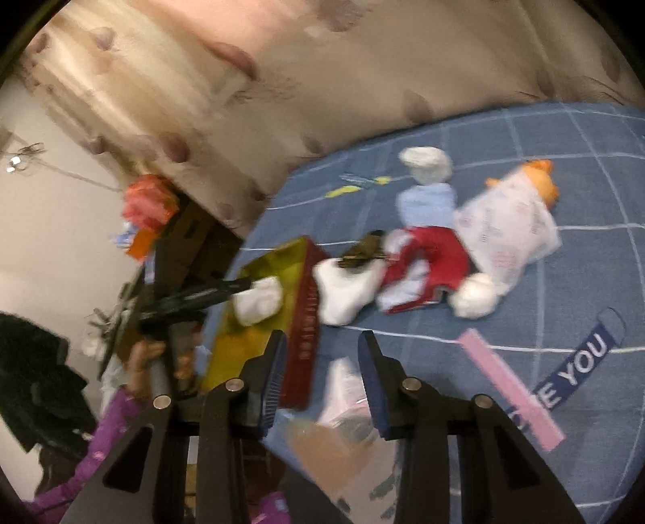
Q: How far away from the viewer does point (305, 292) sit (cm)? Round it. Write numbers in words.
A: Thirty centimetres.
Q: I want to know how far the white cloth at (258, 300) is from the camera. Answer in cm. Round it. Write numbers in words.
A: Thirty-three centimetres.
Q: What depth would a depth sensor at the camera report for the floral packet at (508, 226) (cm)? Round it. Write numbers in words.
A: Seventeen centimetres.
